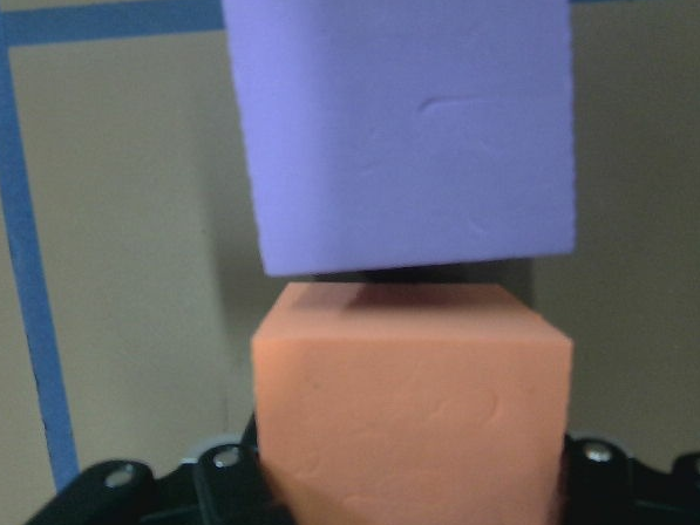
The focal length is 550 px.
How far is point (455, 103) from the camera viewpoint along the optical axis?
0.099m

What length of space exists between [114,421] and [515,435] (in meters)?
0.140

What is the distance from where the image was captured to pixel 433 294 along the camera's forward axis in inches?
5.64

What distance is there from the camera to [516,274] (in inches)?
6.57

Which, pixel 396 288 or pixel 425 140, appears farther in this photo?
pixel 396 288

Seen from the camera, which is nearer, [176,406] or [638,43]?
[638,43]

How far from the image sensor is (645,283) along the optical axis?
165mm

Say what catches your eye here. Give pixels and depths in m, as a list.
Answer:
- purple block (400, 129): 0.100 m
- orange block (412, 409): 0.104 m

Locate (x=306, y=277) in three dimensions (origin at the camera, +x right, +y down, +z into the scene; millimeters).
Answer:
(-13, 5, 170)

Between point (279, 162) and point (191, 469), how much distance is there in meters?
0.061

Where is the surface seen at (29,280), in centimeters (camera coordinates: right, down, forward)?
(-10.3, 0.6, 17.8)

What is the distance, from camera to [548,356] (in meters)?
0.102

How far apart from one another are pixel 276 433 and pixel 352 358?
0.022 m

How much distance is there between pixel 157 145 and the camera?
166mm

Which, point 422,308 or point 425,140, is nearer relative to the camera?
point 425,140

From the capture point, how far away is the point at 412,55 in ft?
0.320

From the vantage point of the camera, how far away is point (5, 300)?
0.180 meters

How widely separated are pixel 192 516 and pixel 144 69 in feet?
0.409
